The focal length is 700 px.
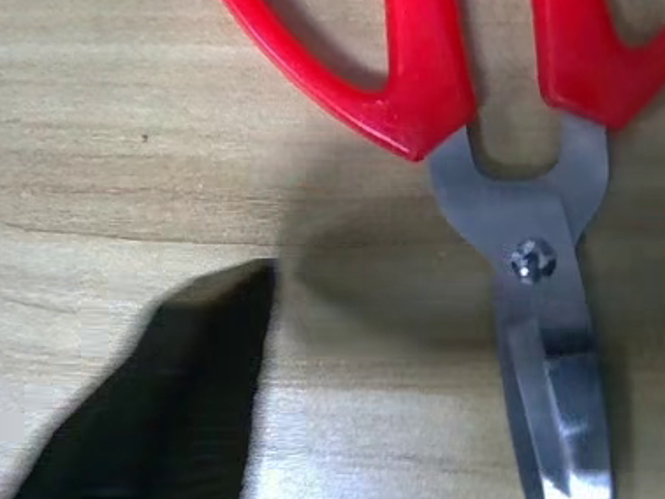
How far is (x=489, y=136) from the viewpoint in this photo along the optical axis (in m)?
0.106

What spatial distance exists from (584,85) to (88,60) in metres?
0.081

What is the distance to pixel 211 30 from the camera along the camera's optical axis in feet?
0.384

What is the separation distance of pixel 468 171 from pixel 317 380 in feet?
0.131

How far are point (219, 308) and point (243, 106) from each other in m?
0.044

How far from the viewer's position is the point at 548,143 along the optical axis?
104 mm

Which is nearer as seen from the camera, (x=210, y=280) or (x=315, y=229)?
(x=210, y=280)

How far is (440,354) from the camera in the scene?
0.346ft

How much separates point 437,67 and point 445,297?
35 millimetres

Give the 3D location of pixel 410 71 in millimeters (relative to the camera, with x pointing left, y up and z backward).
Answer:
(-12, 27, -104)

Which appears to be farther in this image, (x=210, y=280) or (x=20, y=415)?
(x=20, y=415)

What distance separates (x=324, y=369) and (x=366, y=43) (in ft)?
0.173

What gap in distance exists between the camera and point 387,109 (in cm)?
10.5

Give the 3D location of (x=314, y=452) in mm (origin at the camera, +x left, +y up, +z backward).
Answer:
(3, -31, -109)

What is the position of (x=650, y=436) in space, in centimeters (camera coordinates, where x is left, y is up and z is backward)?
(-4.6, -2.7, -9.6)

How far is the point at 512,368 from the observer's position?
99 mm

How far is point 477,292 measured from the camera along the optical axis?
0.105m

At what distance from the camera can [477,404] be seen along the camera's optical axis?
0.104 m

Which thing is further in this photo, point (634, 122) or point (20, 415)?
point (20, 415)

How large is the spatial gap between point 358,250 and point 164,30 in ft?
0.163

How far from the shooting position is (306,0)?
0.114m
